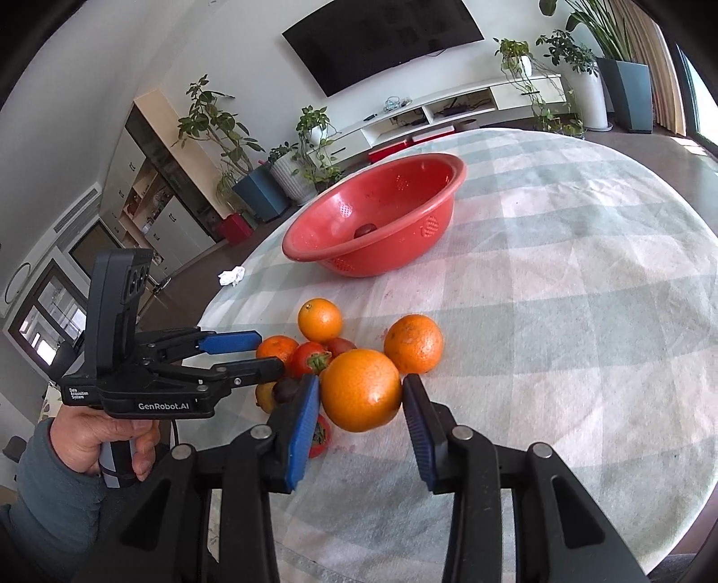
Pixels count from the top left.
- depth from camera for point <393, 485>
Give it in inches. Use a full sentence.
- Point <393, 485> lies at roughly 4.9 inches from the camera.
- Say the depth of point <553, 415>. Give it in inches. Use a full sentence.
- The z-distance from the camera to point <553, 415> is 4.2 inches.
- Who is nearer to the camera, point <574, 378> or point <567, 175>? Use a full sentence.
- Comparing how far point <574, 378> and point <567, 175> are from the camera, the nearer is point <574, 378>.
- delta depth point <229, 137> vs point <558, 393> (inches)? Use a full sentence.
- Point <229, 137> sits deeper in the scene than point <558, 393>, by 75.8 inches.
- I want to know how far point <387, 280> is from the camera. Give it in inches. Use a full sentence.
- In this image, the depth of point <387, 280> is roughly 9.7 inches.
